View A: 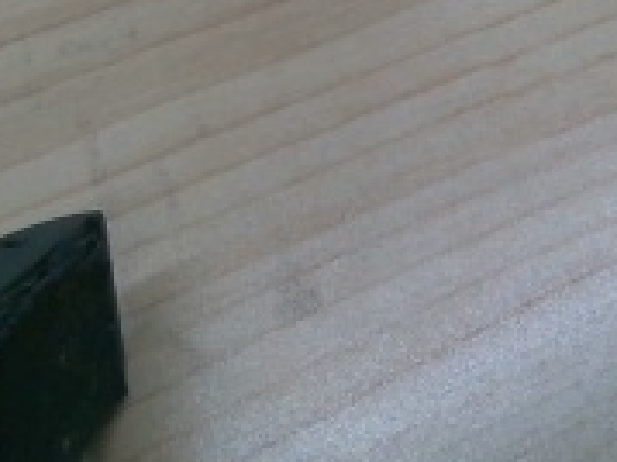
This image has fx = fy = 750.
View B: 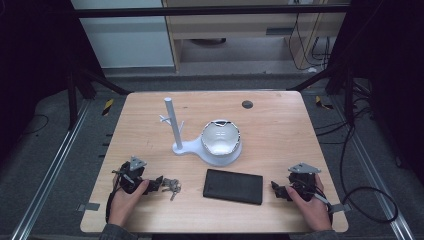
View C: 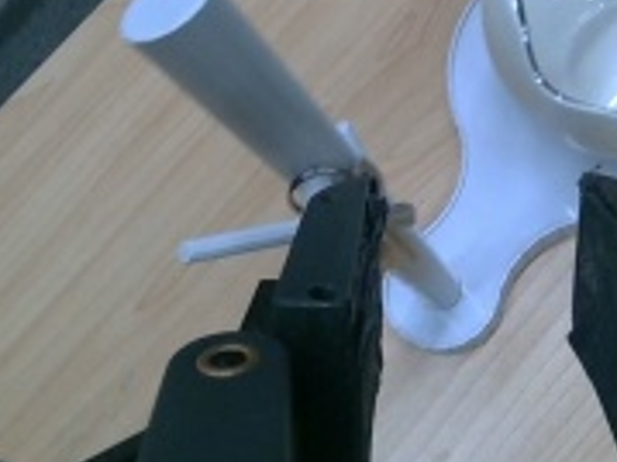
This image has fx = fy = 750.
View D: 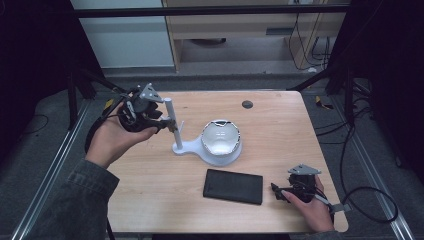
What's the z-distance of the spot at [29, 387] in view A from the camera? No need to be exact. Roughly 7 centimetres.
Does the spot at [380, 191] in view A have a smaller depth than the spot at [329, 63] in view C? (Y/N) Y.
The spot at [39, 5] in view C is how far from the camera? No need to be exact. Roughly 141 centimetres.
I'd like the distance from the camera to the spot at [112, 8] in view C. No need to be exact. Roughly 51 centimetres.
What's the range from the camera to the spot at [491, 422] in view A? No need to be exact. Roughly 9 centimetres.
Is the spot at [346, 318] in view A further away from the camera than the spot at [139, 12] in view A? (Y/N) N.
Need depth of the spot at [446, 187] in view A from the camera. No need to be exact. Roughly 11 centimetres.
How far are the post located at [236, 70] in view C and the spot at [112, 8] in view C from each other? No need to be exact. Roughly 39 centimetres.
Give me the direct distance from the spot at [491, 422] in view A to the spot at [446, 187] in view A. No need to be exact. Roughly 3 centimetres.
